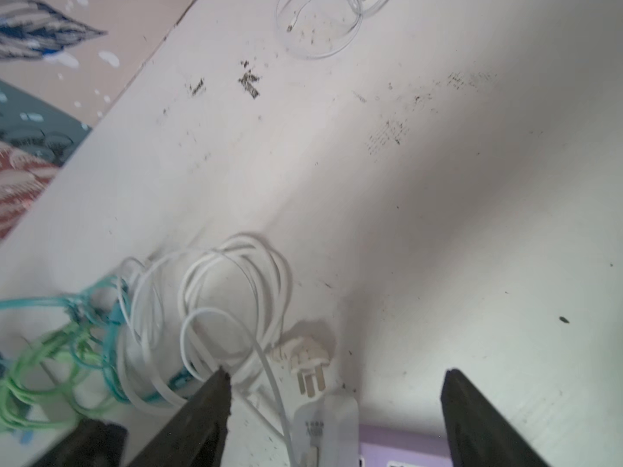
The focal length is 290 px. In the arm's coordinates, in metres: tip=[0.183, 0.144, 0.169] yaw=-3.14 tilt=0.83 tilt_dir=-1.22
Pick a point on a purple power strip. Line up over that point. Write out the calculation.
Purple power strip: at (389, 447)
Where the gripper would land: (403, 339)
Gap right in the image ≈ -0.010 m
Gap up in the image ≈ -0.065 m
Image right, in the arm's axes = (cos(yaw), sin(yaw)) = (cos(-3.14), sin(-3.14)) = (-1.000, -0.002)
Image up, in the arm's axes = (-sin(yaw), cos(yaw)) = (0.002, -1.000)
Move = gap right * image right + gap up * image up = -0.010 * (-1.000, -0.002) + (-0.065) * (0.002, -1.000) = (0.010, 0.065) m
New position = tip + move = (0.183, 0.144) + (0.010, 0.065) = (0.193, 0.209) m
Length of the move = sqrt(0.010^2 + 0.065^2) = 0.066 m
Lined up to begin with (within 0.02 m)? 0.066 >= 0.02, so no
